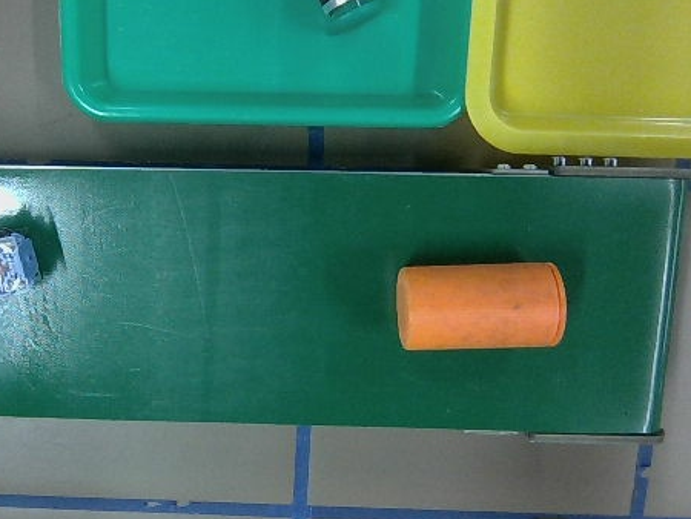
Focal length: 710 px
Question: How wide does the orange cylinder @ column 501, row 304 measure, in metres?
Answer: 0.045 m

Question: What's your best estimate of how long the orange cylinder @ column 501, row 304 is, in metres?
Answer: 0.088 m

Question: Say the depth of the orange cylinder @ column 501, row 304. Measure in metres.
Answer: 0.382 m

